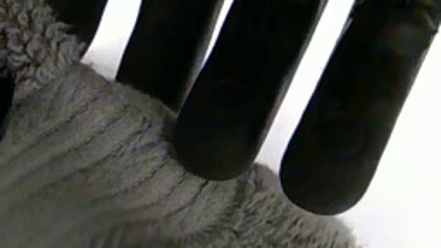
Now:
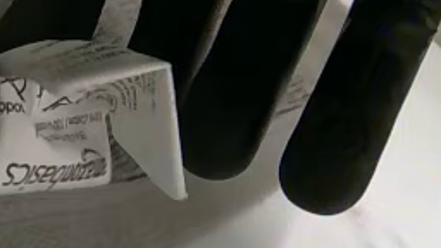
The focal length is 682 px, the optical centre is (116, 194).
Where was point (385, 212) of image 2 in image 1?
out of view
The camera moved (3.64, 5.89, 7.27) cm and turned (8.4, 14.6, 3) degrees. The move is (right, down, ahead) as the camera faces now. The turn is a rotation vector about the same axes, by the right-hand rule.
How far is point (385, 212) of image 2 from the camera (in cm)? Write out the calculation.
In image 1: out of view, so can't triangulate
Depth ≈ 23.0 cm
